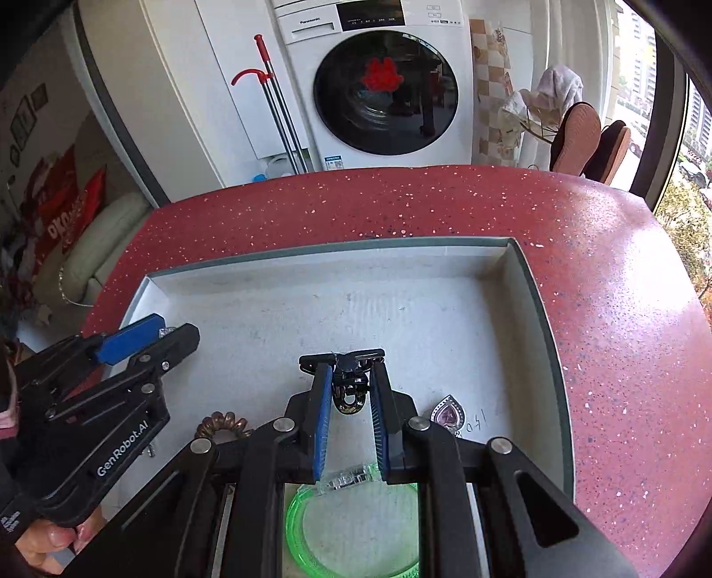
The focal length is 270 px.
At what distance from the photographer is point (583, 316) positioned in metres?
0.138

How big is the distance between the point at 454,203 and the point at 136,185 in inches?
44.73

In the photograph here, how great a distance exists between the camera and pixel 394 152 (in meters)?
0.915

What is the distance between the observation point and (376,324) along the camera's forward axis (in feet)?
0.537

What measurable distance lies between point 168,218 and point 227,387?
1.027 ft

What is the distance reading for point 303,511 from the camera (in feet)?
0.354

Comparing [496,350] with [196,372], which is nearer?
[496,350]

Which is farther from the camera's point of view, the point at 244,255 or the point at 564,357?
the point at 244,255

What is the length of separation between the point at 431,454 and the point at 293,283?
15.0 cm

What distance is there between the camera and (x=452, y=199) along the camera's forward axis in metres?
0.224

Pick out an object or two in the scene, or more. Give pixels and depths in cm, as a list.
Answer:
- black clip [351,378]: 12.4 cm

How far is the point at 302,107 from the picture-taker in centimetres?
79.0

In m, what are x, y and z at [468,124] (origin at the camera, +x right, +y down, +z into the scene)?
(0.445, -0.664, 0.782)

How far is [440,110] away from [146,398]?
1.049 m

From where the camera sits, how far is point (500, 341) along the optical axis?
0.141 metres

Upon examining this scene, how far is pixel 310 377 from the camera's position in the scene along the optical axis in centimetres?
15.2

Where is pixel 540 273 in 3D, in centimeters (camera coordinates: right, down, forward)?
(14.1, -2.2, 16.4)

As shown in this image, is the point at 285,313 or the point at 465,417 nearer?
the point at 465,417
